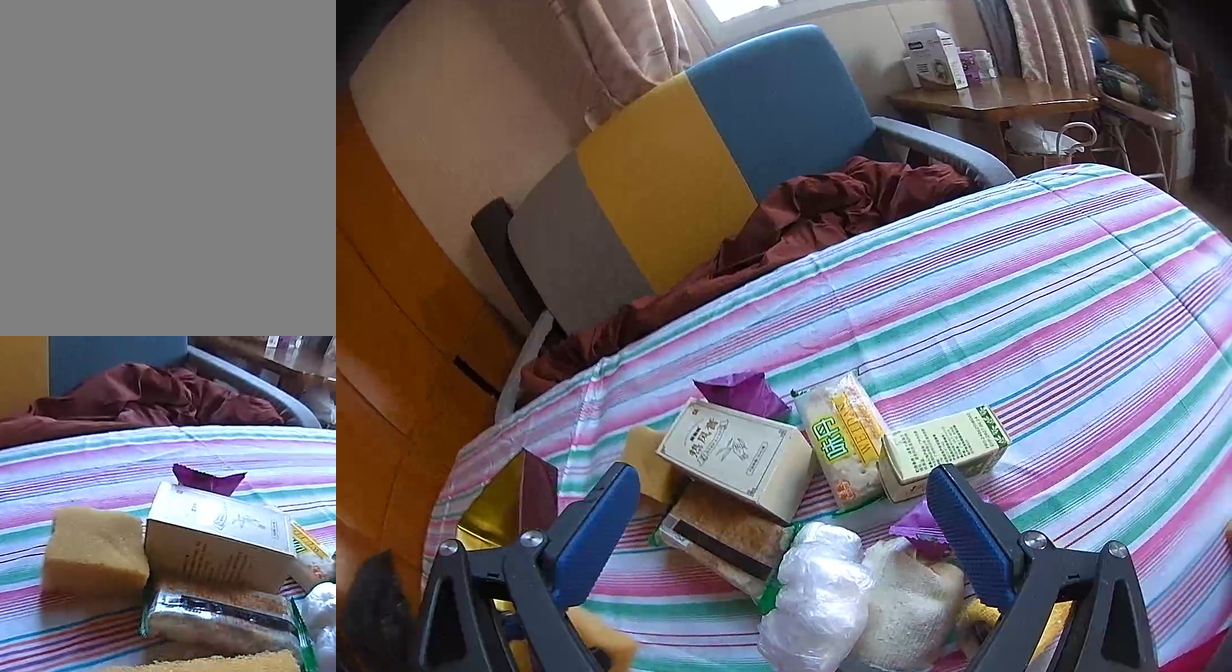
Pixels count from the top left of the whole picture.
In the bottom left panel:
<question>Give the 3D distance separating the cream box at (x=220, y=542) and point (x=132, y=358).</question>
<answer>81.4 centimeters</answer>
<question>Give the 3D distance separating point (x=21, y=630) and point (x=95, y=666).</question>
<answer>5.2 centimeters</answer>
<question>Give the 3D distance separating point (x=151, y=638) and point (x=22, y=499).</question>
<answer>17.9 centimeters</answer>
